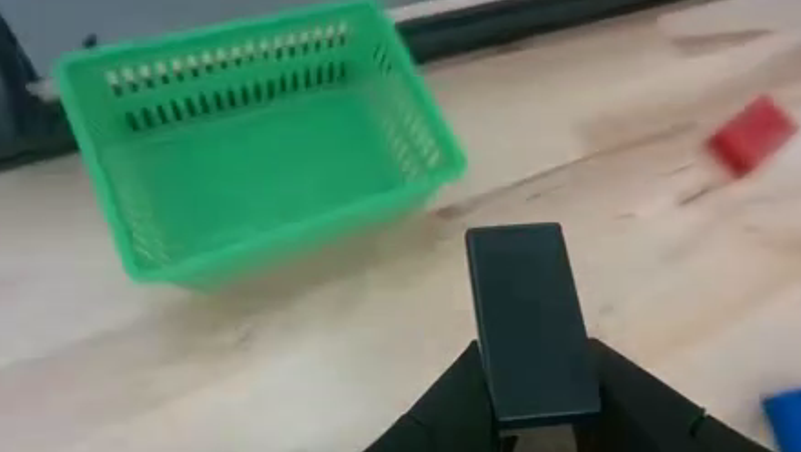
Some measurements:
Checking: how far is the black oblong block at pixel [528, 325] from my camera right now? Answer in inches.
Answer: 3.6in, roughly.
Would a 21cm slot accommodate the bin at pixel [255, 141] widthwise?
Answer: Yes.
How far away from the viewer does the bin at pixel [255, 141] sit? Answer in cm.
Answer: 32.1cm or so.
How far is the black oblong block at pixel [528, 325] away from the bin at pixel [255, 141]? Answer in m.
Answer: Close to 0.277m.
